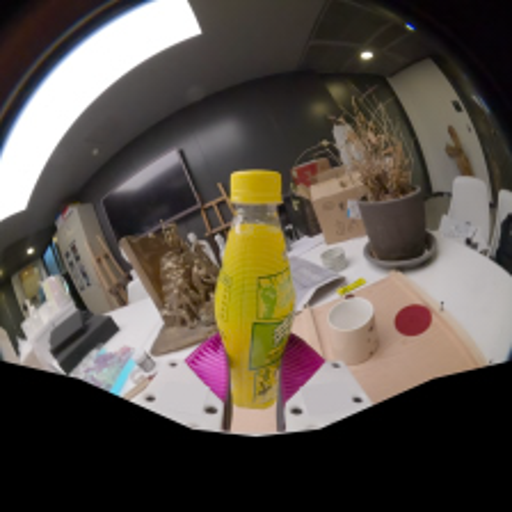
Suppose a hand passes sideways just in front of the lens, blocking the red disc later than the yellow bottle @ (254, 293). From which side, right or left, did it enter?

left

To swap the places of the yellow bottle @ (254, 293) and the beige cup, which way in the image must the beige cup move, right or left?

left

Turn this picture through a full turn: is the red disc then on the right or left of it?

right

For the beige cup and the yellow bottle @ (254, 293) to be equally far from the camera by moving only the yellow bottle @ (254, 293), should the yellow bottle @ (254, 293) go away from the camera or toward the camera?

away from the camera

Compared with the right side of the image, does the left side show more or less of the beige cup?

less

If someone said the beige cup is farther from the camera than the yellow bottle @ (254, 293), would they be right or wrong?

right

